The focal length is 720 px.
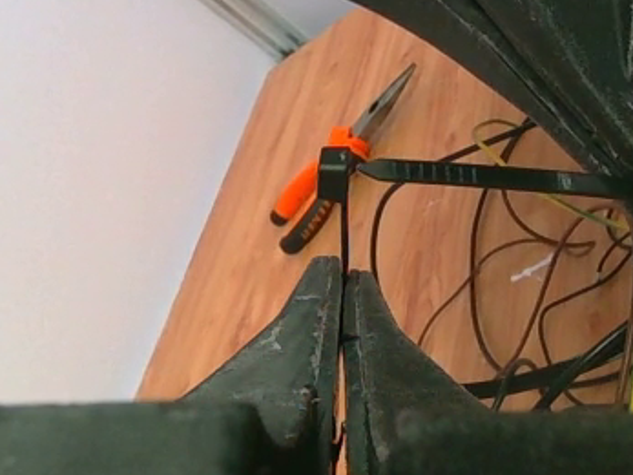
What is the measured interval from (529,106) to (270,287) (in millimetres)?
398

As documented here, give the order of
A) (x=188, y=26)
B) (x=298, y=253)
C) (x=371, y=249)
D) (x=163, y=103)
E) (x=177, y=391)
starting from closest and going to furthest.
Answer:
(x=371, y=249) < (x=298, y=253) < (x=177, y=391) < (x=163, y=103) < (x=188, y=26)

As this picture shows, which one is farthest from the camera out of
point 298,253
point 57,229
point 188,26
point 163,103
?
point 188,26

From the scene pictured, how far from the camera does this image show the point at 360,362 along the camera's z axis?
3.70 inches

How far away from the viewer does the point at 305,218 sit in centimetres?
51.0

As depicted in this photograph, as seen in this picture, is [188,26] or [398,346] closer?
[398,346]

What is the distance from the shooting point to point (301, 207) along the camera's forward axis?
548 mm

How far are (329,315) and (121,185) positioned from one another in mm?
605

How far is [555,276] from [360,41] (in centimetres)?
39.3

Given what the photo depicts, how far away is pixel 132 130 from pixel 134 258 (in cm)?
13.1

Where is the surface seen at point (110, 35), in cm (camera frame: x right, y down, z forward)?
(-21.1, -20.7, 72.4)

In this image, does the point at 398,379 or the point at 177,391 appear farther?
the point at 177,391

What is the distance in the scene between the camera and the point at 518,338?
314 millimetres

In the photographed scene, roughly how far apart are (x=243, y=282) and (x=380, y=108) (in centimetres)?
17.7

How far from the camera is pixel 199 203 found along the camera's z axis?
0.73 meters

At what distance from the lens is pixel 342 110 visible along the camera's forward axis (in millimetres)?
596

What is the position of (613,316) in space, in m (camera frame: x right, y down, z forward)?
(0.117, 0.031, 0.278)

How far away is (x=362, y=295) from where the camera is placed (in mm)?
124

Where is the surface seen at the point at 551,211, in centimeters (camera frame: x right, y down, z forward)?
(11.2, -1.3, 33.6)

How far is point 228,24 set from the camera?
0.83m

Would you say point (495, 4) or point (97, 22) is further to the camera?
point (97, 22)

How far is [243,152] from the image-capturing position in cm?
73.6

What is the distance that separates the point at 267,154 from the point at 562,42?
56.3 centimetres
